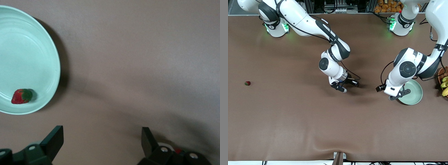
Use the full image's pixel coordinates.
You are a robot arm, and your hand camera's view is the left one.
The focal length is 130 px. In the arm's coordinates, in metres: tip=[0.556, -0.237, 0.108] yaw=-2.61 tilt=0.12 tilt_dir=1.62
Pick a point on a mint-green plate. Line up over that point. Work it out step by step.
Mint-green plate: pixel (31, 44)
Spot straight below the gripper: (109, 103)
Error right in the picture ≈ -0.147 m
Error up in the picture ≈ 0.121 m
Picture right, in the arm's axes = (cos(yaw), sin(yaw)) = (cos(-2.61), sin(-2.61)) = (-0.862, -0.507)
Picture up, in the arm's axes = (-sin(yaw), cos(yaw)) = (0.507, -0.862)
Move = error right × picture right + error up × picture up = -0.147 × (-0.862, -0.507) + 0.121 × (0.507, -0.862) = (0.188, -0.030) m
Target = tip + move = (0.556, -0.237) + (0.188, -0.030) = (0.744, -0.267) m
Length of the move = √(0.188² + (-0.030)²) = 0.190 m
Lined up already (within 0.02 m)? 0.190 ≥ 0.02, so no
